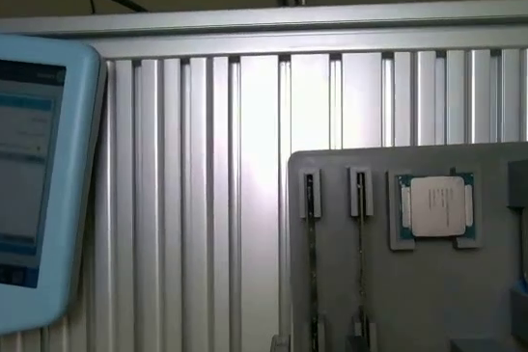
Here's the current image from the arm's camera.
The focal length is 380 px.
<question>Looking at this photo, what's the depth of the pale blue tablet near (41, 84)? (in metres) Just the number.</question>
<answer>0.27</answer>
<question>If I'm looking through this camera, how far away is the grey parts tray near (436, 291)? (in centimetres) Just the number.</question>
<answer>28</answer>
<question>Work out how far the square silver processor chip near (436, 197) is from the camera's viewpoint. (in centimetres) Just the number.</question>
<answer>27</answer>
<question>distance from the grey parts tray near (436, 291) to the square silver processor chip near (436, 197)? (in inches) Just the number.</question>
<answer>3</answer>
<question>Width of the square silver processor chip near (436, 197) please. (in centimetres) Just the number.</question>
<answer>4</answer>
